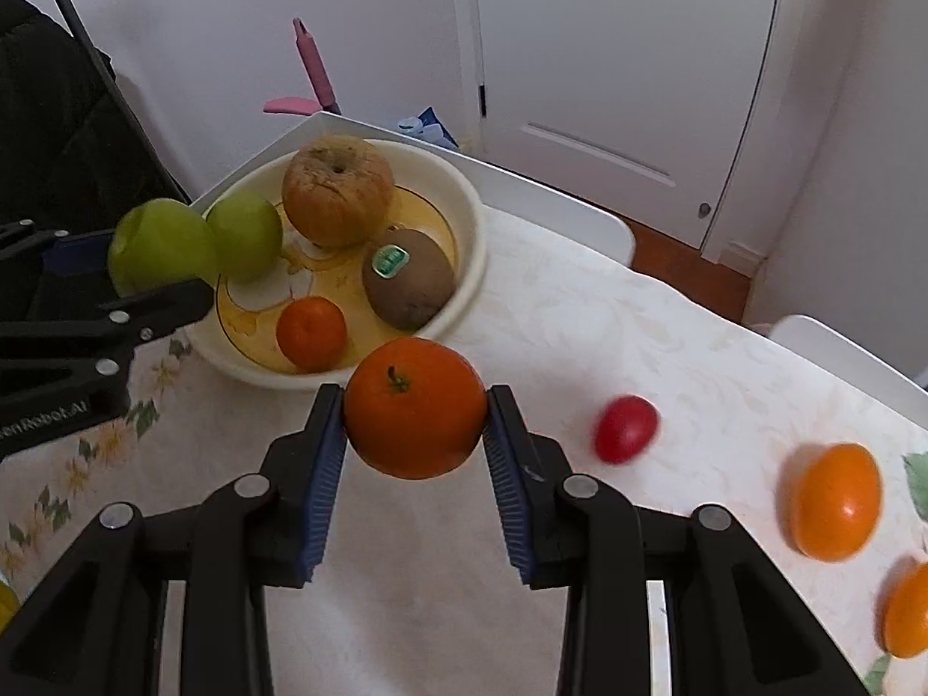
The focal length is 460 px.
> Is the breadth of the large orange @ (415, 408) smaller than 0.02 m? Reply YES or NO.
NO.
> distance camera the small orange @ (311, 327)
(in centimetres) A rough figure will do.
23 cm.
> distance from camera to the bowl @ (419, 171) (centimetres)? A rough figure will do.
32 cm.
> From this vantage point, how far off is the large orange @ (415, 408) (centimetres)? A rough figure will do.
10 cm.
